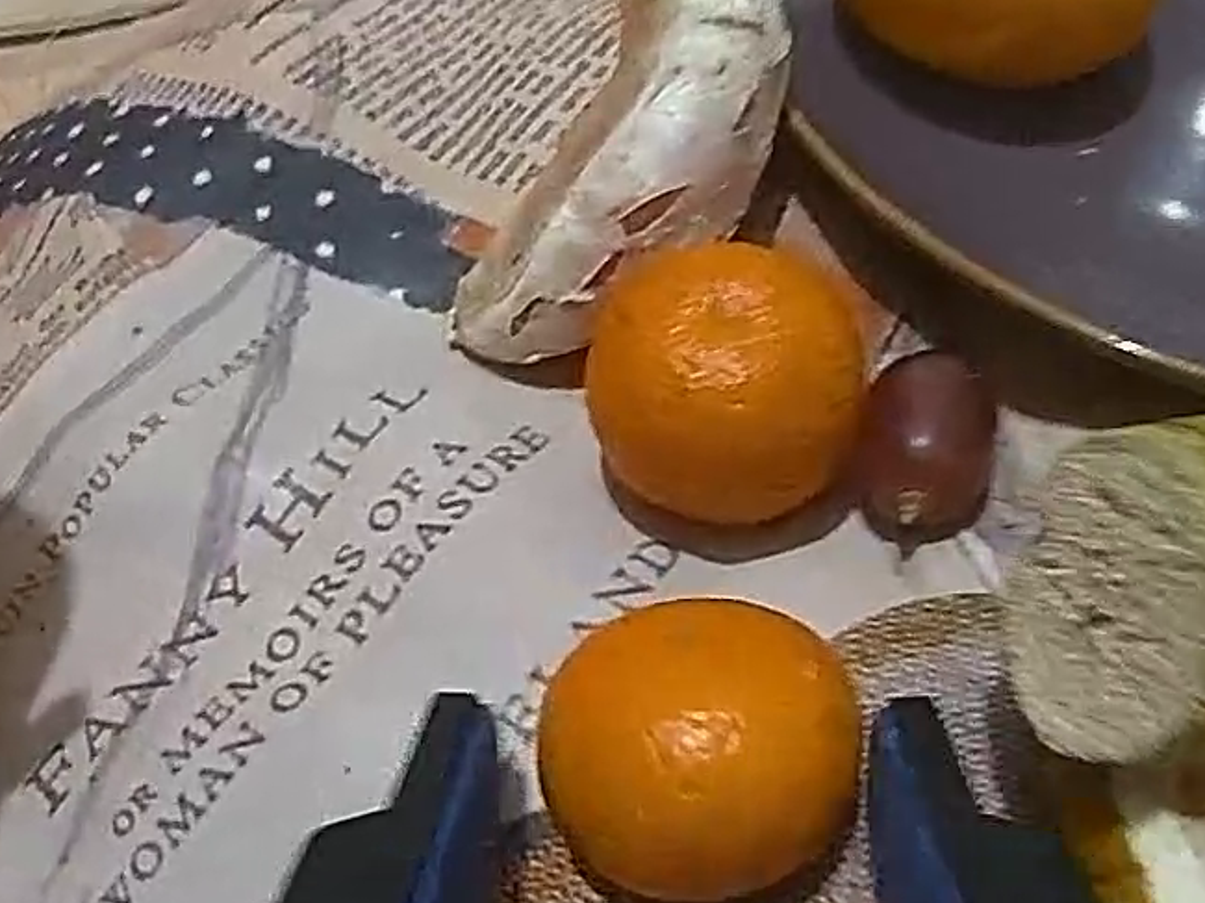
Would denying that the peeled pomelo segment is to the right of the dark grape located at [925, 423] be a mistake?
no
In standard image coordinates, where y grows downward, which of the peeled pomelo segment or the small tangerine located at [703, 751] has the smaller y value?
the peeled pomelo segment
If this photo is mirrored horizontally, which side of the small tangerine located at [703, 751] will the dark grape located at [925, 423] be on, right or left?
left
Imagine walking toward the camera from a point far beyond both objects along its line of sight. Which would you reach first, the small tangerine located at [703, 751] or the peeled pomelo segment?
the peeled pomelo segment
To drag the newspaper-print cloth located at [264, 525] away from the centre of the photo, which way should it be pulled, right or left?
left
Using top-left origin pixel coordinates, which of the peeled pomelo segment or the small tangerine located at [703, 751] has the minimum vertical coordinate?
the peeled pomelo segment
